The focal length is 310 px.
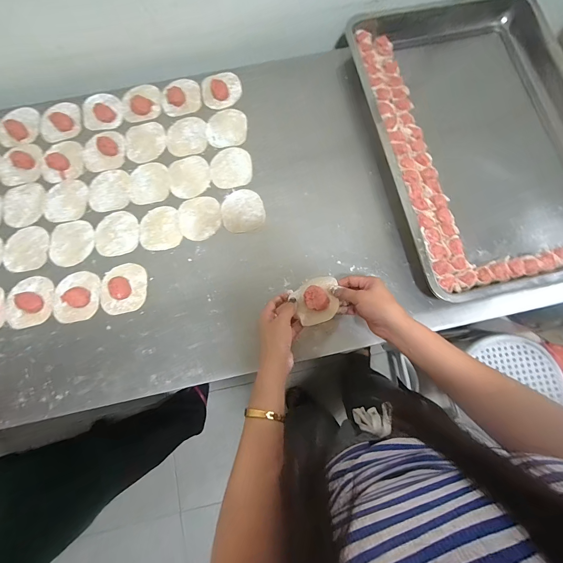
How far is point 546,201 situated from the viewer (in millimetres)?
572

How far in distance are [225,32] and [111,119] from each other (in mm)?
390

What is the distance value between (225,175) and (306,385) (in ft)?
3.152

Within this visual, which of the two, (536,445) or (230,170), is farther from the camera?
(230,170)

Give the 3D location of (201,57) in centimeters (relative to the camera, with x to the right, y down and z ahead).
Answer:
(-20.9, -58.5, 80.1)

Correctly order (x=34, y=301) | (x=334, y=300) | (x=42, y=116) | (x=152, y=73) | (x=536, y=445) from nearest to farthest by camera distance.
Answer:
(x=536, y=445)
(x=334, y=300)
(x=34, y=301)
(x=42, y=116)
(x=152, y=73)

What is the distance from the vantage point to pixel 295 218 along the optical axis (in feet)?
1.840

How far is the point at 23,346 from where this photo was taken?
513 millimetres

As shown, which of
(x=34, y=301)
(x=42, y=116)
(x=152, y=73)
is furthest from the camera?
(x=152, y=73)

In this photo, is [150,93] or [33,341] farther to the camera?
[150,93]

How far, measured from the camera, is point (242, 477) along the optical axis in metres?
0.333

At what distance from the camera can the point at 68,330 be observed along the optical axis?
1.700 feet

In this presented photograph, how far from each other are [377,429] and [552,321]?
1202 millimetres

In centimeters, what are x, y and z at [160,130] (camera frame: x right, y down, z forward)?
(-23.9, -29.9, 60.8)

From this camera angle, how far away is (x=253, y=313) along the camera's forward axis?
0.521 meters

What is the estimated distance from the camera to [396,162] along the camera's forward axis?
1.768 feet

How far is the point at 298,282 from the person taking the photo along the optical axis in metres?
0.532

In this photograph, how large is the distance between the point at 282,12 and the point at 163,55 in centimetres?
31.3

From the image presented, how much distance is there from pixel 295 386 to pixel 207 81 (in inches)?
43.12

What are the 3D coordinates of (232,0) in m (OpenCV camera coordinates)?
(-0.115, -0.663, 0.724)

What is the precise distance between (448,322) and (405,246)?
0.147 m

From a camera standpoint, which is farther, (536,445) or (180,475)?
(180,475)

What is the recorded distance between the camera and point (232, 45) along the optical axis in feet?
2.592
